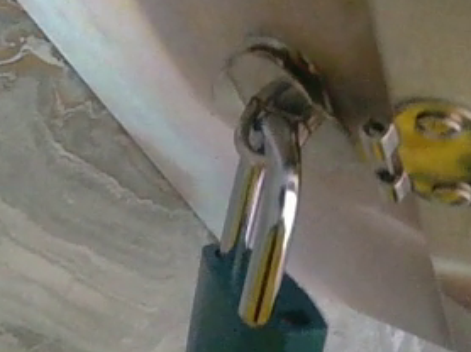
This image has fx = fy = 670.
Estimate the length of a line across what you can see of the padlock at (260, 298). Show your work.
True size ≈ 1.7 cm
Endpoints: (197, 288), (316, 308)
Size in the image = √((316 − 197)² + (308 − 288)²) = 121 px
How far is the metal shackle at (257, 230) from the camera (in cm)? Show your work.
True size ≈ 2.7 cm
Endpoints: (244, 323), (276, 107)
Size in the image = √((276 − 244)² + (323 − 107)²) = 218 px
Depth = focal length × true size / size in the image = 670 × 2.7 / 218 = 8.3 cm
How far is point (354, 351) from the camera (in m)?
0.34
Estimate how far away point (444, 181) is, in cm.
7.8
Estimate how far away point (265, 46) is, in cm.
8.3
